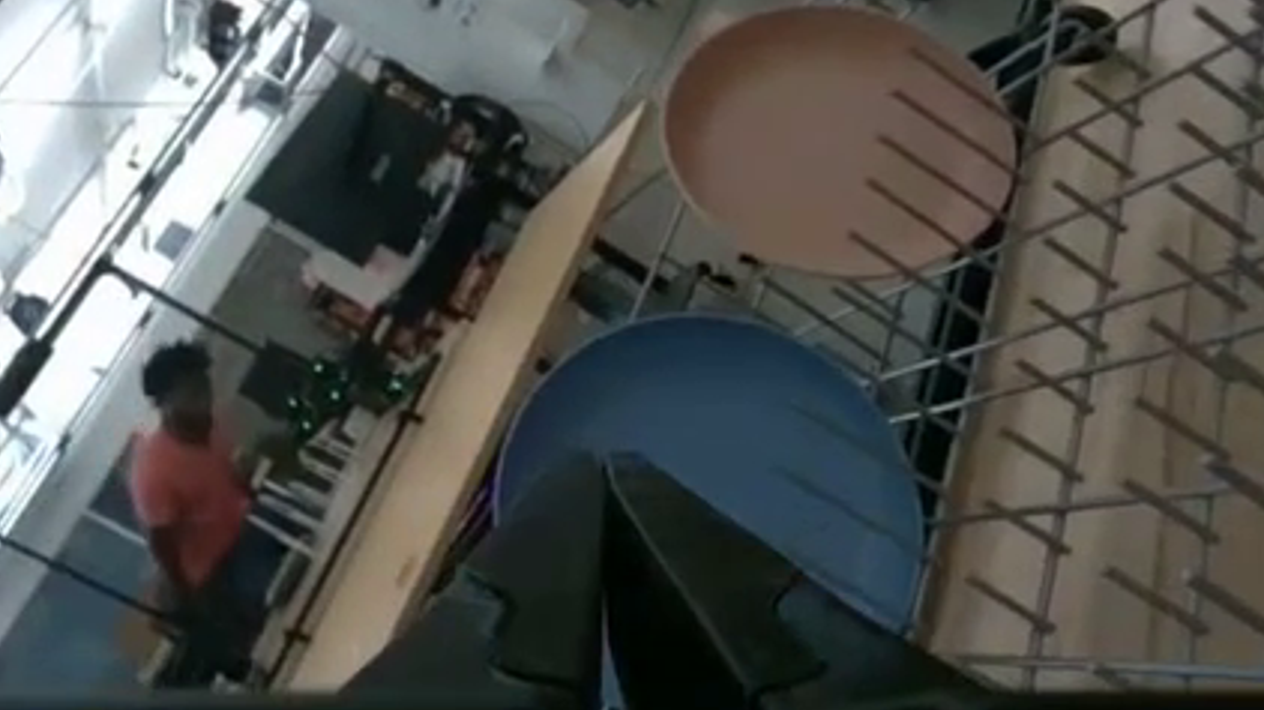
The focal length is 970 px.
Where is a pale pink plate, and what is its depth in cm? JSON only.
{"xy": [840, 133], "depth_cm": 56.0}
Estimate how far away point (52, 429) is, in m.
3.54
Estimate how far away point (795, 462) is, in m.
0.47
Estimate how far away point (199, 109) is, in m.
4.29
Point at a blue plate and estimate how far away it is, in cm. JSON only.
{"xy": [699, 390], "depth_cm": 49.4}
